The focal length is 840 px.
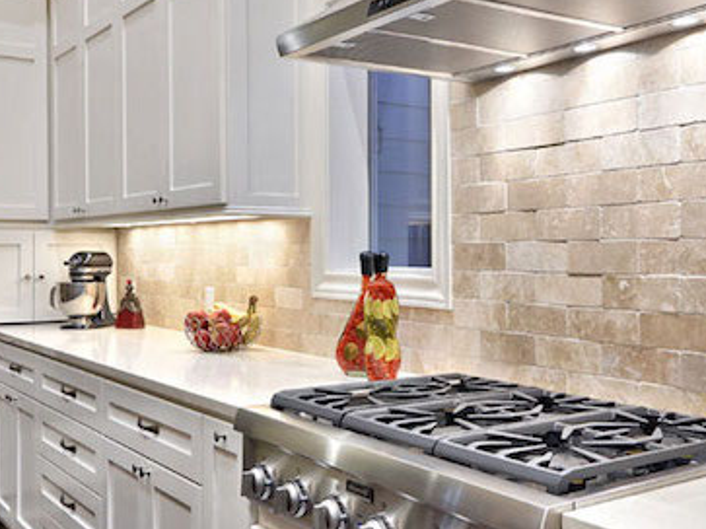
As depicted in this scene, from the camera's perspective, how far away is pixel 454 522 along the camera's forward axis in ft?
4.37

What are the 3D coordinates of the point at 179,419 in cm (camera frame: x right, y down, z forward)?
(-45, 40, 220)

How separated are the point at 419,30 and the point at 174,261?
2427 millimetres

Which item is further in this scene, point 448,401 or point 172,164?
point 172,164

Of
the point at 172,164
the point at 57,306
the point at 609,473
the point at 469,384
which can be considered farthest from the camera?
the point at 57,306

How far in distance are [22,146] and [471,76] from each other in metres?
2.78

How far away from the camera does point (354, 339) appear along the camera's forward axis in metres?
2.32

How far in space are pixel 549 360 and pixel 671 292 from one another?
39 centimetres

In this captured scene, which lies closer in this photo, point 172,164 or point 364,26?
point 364,26

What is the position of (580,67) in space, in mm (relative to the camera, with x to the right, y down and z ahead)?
(535, -463, 1949)

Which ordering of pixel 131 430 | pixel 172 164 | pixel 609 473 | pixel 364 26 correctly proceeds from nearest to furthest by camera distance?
1. pixel 609 473
2. pixel 364 26
3. pixel 131 430
4. pixel 172 164

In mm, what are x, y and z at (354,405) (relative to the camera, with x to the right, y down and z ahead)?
(5, 306, 1823)

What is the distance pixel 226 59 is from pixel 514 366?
4.46ft

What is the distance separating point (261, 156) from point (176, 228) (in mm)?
1226

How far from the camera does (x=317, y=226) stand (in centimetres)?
285

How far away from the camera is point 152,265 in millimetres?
4156

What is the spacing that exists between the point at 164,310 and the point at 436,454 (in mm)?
2816

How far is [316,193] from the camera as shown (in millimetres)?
2852

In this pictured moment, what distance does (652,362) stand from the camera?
1.78m

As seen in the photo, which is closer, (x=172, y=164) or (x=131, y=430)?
(x=131, y=430)

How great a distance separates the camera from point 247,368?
2594 mm

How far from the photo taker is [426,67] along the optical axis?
2110mm

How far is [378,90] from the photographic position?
2853mm
